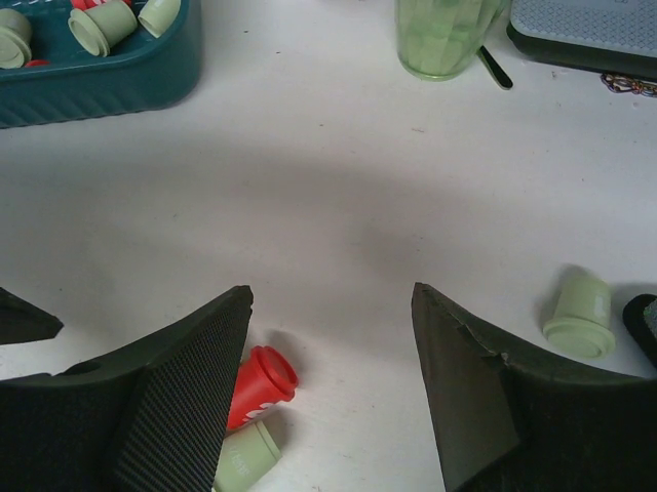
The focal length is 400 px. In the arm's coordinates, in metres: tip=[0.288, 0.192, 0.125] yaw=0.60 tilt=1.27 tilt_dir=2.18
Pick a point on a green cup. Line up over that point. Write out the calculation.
Green cup: at (249, 451)
Spot straight below the gripper: (333, 346)
Error right in the image: about -0.042 m
Error up in the image: about -0.058 m
Image right, in the arm's axes = (cos(yaw), sin(yaw)) = (cos(0.60), sin(0.60)) = (0.825, 0.565)
Image up, in the arm's axes = (-sin(yaw), cos(yaw)) = (-0.565, 0.825)
Move = error right * image right + error up * image up = -0.042 * (0.825, 0.565) + (-0.058) * (-0.565, 0.825) = (-0.002, -0.072) m
Target = tip + move = (0.288, 0.192) + (-0.002, -0.072) = (0.286, 0.120) m
Length of the move = sqrt((-0.002)^2 + (-0.072)^2) = 0.072 m
Already lined up (within 0.02 m)? 0.072 >= 0.02, so no
